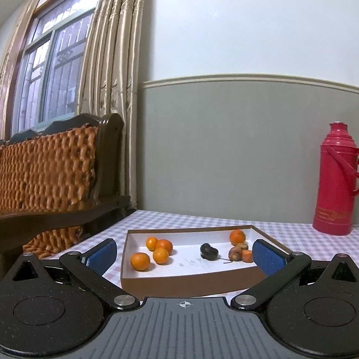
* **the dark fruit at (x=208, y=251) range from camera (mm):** 419
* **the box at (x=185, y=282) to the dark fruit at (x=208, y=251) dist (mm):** 143
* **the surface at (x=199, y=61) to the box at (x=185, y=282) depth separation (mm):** 493
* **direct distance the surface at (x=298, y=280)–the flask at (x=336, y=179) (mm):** 623
